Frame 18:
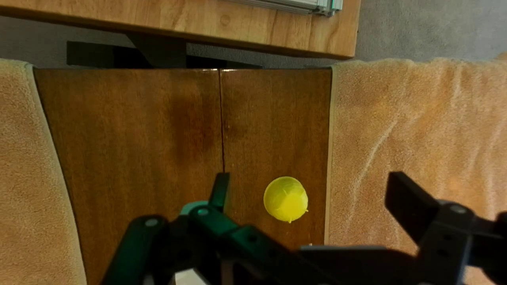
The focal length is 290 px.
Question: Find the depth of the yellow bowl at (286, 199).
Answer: About 0.361 m.

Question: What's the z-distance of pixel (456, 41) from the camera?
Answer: About 1.336 m.

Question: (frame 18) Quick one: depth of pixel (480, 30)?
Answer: About 1.352 m.

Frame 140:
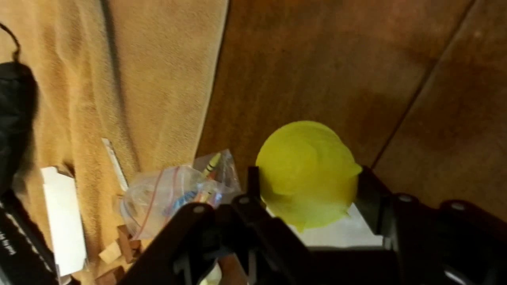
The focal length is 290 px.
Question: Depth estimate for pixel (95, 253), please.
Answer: About 0.504 m.

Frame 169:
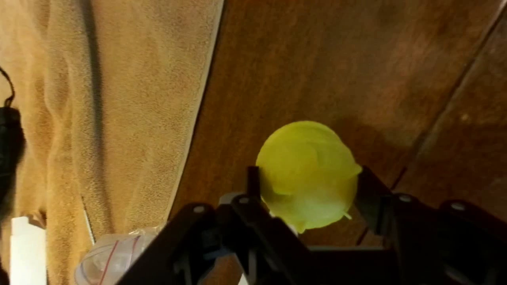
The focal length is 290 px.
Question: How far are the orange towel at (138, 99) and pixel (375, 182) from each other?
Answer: About 0.264 m.

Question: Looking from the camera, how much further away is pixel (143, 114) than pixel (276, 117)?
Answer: About 0.076 m.

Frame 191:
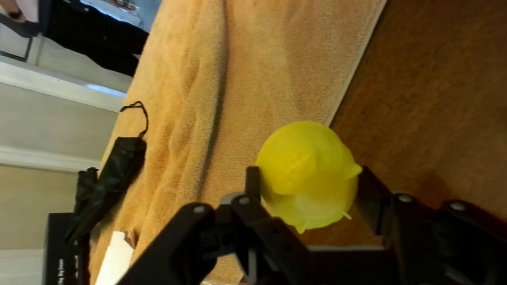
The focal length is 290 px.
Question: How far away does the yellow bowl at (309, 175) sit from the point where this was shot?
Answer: About 0.138 m.

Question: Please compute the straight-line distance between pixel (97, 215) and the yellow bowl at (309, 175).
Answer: About 0.599 m.

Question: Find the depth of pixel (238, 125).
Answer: About 0.362 m.

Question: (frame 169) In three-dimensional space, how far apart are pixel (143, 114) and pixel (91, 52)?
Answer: About 0.094 m.

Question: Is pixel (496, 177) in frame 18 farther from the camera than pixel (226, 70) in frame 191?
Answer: Yep.

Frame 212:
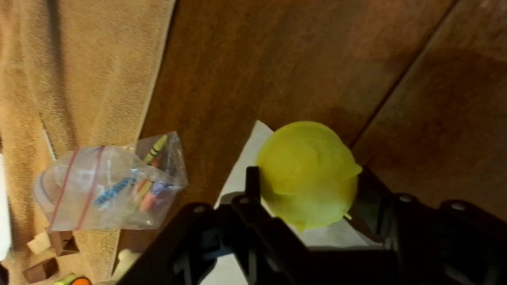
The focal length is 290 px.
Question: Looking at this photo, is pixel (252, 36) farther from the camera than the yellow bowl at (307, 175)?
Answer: Yep.

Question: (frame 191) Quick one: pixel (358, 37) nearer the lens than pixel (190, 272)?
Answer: Nope.

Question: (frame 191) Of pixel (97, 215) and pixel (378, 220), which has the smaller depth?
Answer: Pixel (378, 220).

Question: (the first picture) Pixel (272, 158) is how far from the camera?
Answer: About 0.392 m.

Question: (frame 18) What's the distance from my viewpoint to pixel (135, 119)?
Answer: About 0.354 m.

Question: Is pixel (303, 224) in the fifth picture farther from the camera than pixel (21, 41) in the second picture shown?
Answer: Nope.

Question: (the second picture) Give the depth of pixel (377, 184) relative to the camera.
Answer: About 0.138 m.

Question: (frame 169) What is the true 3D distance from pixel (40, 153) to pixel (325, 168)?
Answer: About 0.427 m.

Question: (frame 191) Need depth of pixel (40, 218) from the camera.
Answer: About 1.963 m.

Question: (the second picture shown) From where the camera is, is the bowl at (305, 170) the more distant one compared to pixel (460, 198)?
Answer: Nope.

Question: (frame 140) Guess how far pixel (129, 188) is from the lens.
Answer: About 0.301 m.

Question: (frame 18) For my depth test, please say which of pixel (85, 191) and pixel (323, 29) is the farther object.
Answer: Pixel (323, 29).

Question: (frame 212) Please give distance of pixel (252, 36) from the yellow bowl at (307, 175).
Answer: About 0.124 m.

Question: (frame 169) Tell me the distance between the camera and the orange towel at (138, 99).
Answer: About 0.316 m.

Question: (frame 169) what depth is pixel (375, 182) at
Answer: About 0.141 m.

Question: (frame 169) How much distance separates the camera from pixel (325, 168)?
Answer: About 0.141 m.

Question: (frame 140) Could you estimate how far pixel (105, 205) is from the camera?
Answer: About 0.461 m.

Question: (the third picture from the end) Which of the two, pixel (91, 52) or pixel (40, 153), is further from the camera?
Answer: Pixel (40, 153).

